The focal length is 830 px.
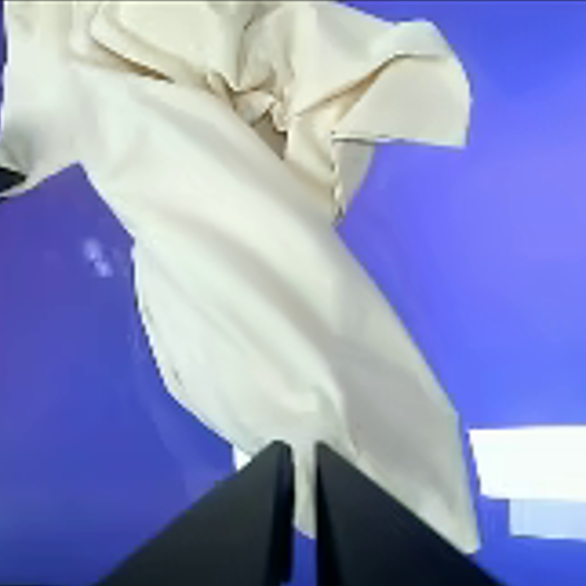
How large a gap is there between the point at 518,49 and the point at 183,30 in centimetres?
21.3

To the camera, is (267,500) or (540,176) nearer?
(267,500)

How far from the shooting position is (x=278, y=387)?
0.483 metres

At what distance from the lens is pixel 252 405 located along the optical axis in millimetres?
496

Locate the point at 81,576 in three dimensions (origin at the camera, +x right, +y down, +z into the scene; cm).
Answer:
(-16.2, 21.7, 62.3)

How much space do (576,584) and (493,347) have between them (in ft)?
0.439

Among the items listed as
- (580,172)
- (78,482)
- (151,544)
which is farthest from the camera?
(78,482)

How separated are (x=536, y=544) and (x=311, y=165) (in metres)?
0.261

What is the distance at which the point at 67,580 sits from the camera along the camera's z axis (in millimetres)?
631

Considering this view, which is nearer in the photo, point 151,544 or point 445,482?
point 151,544

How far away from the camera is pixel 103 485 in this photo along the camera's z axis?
617 millimetres

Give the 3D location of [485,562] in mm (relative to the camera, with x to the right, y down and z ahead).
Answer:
(108, 151, 461)

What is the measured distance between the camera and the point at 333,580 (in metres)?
0.132

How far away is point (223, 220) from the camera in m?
0.530

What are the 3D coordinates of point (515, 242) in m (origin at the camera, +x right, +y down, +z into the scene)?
(0.123, -0.028, 0.469)

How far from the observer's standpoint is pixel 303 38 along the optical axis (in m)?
0.521

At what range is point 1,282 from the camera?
0.688 metres

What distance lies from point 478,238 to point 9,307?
0.397 meters

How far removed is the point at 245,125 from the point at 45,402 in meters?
0.277

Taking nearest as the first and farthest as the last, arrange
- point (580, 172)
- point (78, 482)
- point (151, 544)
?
point (151, 544), point (580, 172), point (78, 482)

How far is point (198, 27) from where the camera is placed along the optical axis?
0.546 m

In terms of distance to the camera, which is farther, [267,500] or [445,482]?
[445,482]

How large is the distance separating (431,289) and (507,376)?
0.068 metres
